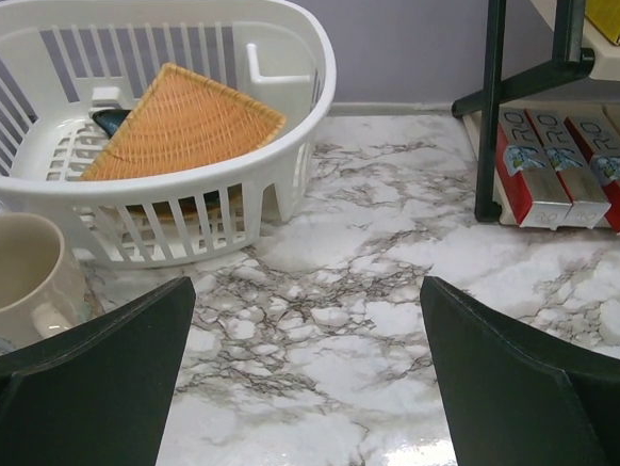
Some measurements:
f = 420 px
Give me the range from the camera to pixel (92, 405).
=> 8.7cm.
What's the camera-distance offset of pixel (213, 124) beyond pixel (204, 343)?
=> 10.1cm.
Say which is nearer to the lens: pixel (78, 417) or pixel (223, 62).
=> Pixel (78, 417).
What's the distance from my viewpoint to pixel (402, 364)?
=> 41.3cm.
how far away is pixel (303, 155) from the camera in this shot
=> 45.2cm.
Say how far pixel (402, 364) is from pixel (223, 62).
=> 45.7cm.
